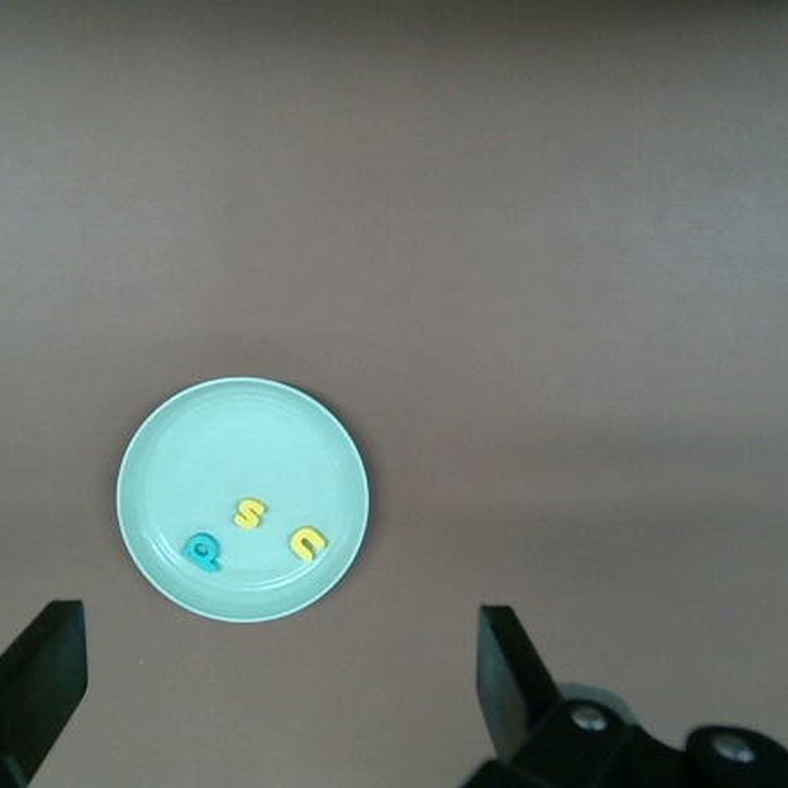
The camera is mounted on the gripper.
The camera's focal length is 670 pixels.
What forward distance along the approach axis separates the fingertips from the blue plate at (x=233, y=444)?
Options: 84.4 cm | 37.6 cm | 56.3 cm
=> 37.6 cm
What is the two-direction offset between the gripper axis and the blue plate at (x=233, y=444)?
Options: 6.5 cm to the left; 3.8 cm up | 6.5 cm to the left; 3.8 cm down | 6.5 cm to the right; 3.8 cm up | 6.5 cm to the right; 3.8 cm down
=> 6.5 cm to the left; 3.8 cm down
